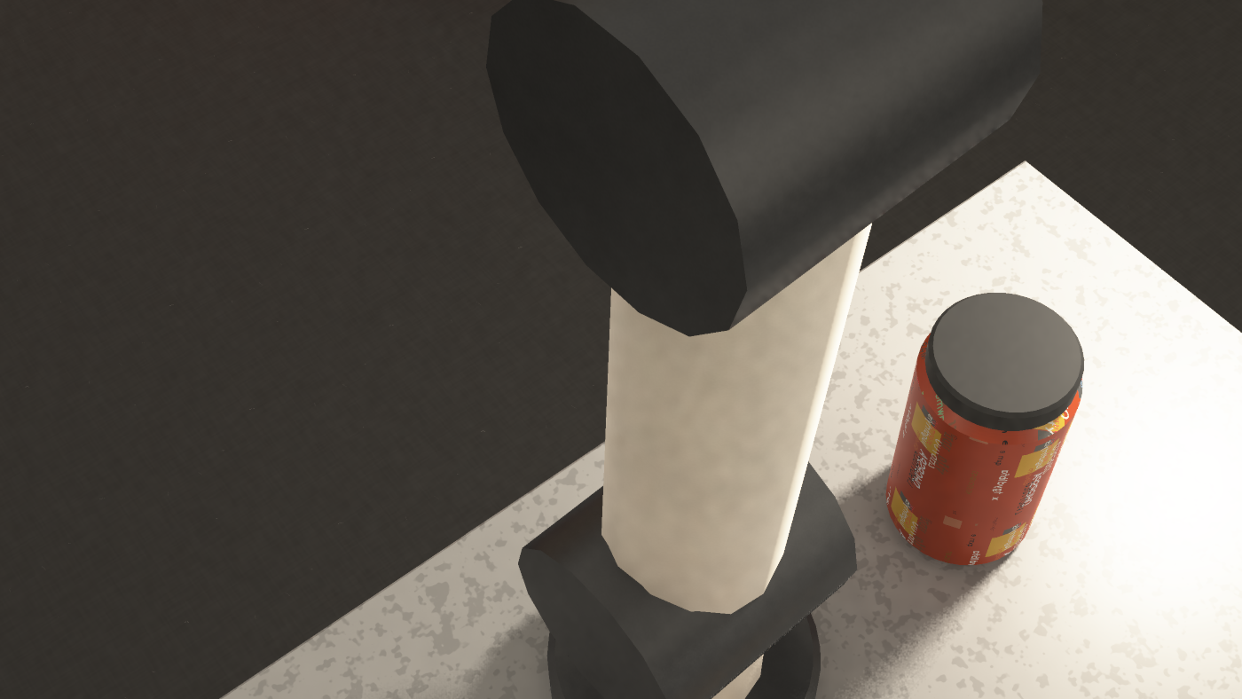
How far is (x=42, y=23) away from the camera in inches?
91.62

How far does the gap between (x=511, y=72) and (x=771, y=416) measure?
16.0 cm

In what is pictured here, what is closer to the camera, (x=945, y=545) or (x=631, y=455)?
(x=631, y=455)

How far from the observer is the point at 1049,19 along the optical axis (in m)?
2.30

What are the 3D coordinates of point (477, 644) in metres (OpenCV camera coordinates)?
(-0.075, 0.155, 0.832)

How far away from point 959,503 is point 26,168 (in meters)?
1.71

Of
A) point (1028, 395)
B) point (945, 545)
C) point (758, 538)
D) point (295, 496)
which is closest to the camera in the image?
point (758, 538)

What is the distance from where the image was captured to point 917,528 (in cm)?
83.8

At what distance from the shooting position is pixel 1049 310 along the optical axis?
30.24 inches

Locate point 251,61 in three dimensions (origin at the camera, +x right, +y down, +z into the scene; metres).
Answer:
(-0.532, -0.414, 2.275)

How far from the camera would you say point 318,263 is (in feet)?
6.75

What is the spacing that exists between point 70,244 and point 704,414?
1.74 m

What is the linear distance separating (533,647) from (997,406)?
27.3 cm

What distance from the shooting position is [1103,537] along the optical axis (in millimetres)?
863

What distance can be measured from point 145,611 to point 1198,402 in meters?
1.25

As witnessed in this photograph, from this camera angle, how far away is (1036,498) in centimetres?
81.2

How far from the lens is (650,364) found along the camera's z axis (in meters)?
0.52

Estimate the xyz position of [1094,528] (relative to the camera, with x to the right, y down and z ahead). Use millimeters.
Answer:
(259, 98, 866)

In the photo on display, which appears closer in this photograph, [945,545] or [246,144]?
[945,545]

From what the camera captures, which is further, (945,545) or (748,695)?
(945,545)

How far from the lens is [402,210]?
2.11 meters

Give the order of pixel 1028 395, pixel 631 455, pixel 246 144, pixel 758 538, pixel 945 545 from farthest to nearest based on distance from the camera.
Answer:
pixel 246 144 > pixel 945 545 > pixel 1028 395 > pixel 758 538 > pixel 631 455

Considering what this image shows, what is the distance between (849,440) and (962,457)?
139 millimetres
